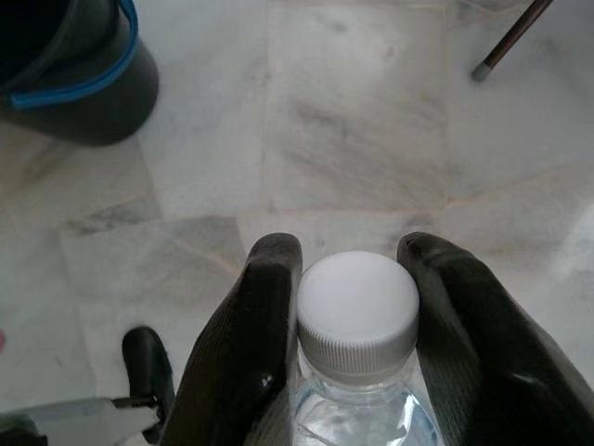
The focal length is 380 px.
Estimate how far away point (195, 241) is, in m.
0.665
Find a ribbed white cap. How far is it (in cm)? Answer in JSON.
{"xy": [357, 301], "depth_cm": 7.9}
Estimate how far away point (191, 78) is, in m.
0.687
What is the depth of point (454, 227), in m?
0.645
